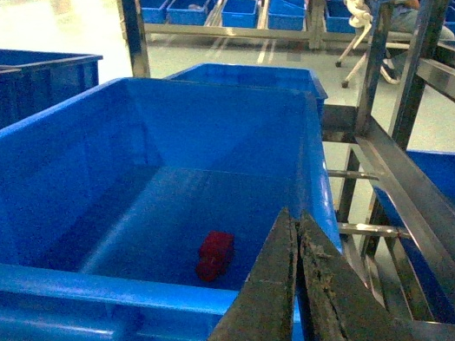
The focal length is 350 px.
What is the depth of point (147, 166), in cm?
63.4
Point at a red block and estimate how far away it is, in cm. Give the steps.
Position in the image: (214, 254)
Edges: (210, 281), (220, 232)
Apparent size = √((220 - 210)² + (281 - 232)²) = 50 px
Real size ≈ 5.9 cm
Distance = focal length · real size / apparent size = 350 · 5.9 / 50 = 41.3 cm
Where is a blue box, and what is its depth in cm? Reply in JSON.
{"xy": [108, 289], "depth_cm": 17.1}
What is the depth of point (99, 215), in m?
0.497
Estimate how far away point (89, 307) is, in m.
0.178
